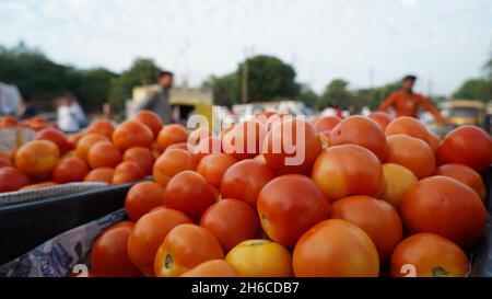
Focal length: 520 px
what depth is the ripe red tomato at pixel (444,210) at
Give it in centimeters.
41.8
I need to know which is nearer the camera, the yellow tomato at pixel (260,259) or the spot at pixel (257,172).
yellow tomato at pixel (260,259)
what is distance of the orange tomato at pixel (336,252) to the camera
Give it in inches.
14.5
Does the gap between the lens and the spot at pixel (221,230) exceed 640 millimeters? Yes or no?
no
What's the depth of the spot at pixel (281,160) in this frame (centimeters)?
45.4
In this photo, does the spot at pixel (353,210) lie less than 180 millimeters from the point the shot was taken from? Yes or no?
no
